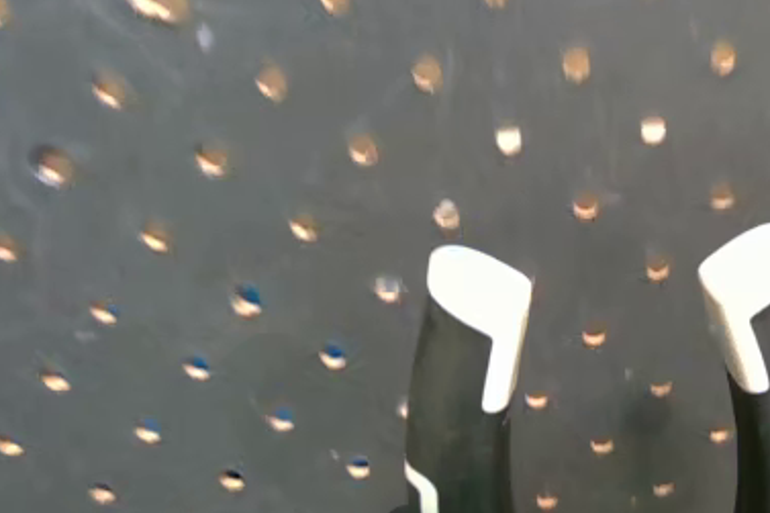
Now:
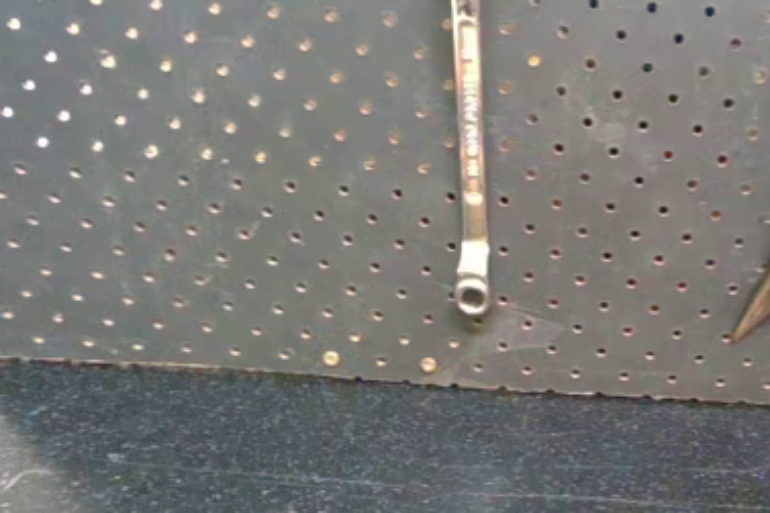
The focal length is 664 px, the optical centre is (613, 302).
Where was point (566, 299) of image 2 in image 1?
out of view
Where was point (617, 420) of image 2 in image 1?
out of view
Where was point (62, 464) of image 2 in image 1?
out of view
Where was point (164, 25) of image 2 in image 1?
out of view
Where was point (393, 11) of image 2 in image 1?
out of view
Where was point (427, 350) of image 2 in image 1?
out of view
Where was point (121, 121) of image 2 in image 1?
out of view
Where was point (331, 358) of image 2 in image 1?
out of view
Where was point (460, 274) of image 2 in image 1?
out of view
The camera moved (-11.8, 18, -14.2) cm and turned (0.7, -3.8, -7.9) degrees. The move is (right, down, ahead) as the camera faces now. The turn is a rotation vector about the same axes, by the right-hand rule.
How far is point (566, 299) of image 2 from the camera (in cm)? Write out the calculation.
In image 1: out of view, so can't triangulate
Depth by eye ~ 33.9 cm
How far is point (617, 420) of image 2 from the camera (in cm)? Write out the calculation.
In image 1: out of view, so can't triangulate
Depth by eye ~ 34.5 cm
